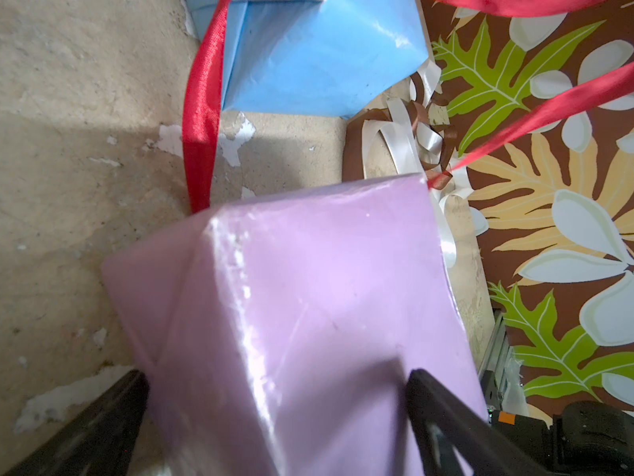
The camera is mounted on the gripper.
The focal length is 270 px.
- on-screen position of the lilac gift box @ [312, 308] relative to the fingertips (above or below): above
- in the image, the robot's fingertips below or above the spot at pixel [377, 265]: below
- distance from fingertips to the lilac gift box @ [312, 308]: 4.1 cm
